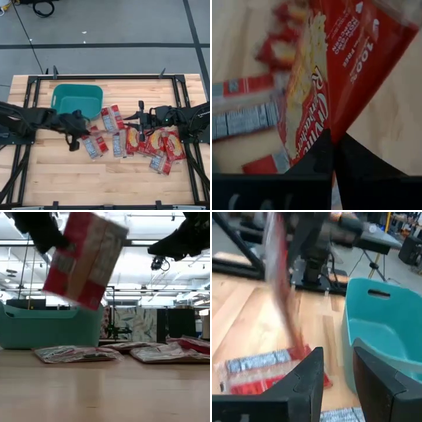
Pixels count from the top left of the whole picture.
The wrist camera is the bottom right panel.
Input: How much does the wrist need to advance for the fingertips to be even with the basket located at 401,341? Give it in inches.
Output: The gripper's remaining advance to be level with the basket located at 401,341 is 13.3 in.
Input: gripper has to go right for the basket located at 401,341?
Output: yes
